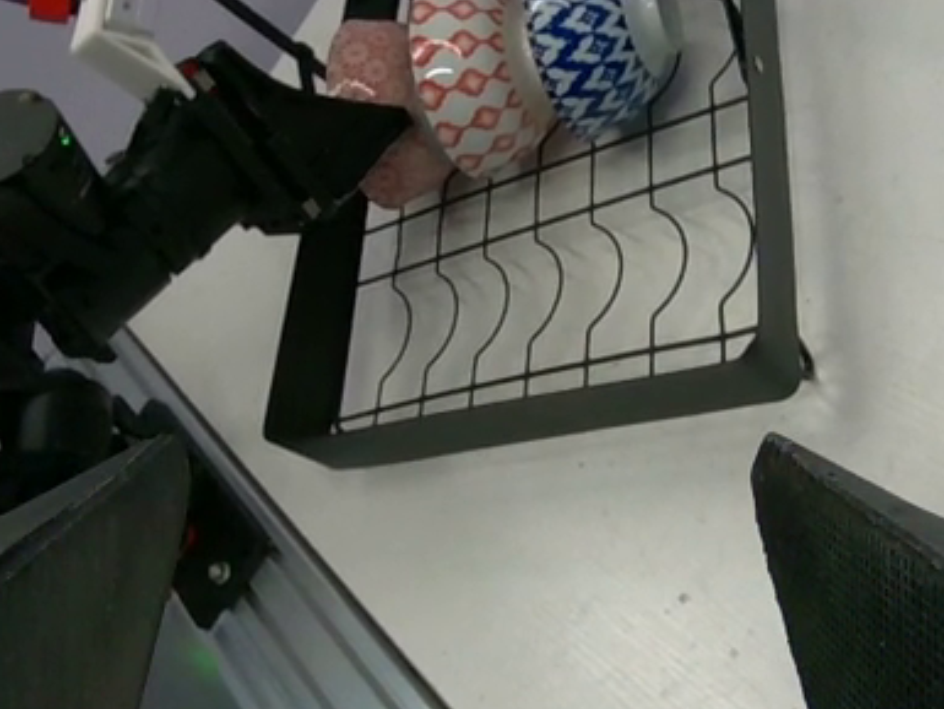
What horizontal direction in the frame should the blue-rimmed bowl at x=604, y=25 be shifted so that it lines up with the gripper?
left
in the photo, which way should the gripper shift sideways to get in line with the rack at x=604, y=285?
right
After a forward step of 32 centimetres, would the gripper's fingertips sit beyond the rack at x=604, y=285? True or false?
true
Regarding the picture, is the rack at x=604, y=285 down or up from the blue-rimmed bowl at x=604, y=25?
down
